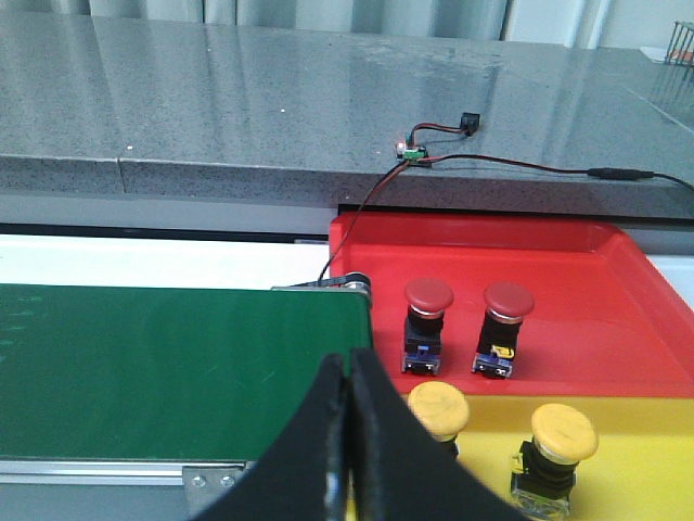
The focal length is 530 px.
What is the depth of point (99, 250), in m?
0.572
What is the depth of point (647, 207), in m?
0.571
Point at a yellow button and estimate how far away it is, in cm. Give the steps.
Location: (562, 429)
Endpoints: (532, 433), (595, 433)
Span in pixels = 595 - 532 = 63 px
Physical span ~ 3.6 cm
Depth = focal length * physical span / span in pixels = 530 * 3.6 / 63 = 30.3 cm
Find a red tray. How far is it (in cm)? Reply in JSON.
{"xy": [608, 331], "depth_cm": 50.6}
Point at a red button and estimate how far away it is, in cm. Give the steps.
Location: (429, 295)
Endpoints: (406, 295), (453, 295)
Span in pixels = 453 - 406 = 47 px
Physical span ~ 3.7 cm
Depth = focal length * physical span / span in pixels = 530 * 3.7 / 47 = 41.7 cm
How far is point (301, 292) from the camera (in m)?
0.416
